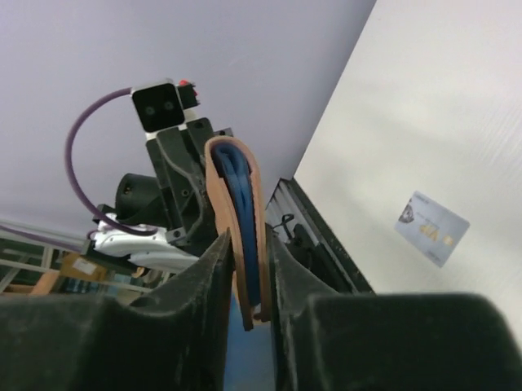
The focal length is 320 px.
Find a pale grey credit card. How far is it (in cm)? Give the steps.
Position in the image: (426, 224)
Edge pixels: (417, 248), (442, 207)
Size in pixels = sqrt((442 - 417)^2 + (248 - 207)^2) = 48 px
Physical size ≈ 5.2 cm
Depth = focal length * physical size / size in pixels = 320 * 5.2 / 48 = 34.7 cm
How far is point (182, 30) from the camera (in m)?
0.622
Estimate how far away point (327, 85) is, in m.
0.716
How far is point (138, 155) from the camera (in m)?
0.704
